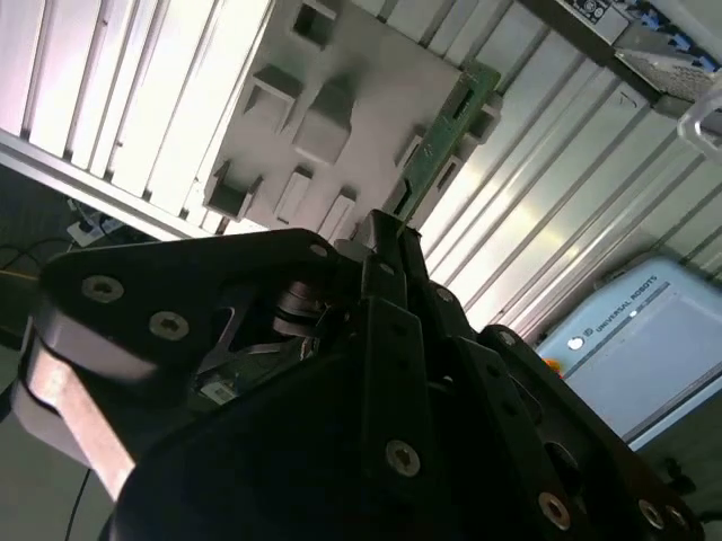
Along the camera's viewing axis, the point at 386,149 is 41.1 cm out.
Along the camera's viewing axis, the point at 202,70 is 38.6 cm out.
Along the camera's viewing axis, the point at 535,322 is 52.0 cm out.
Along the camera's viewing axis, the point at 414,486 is 6.1 cm out.
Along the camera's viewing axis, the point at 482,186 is 43.6 cm out.
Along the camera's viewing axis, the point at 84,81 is 39.3 cm out.
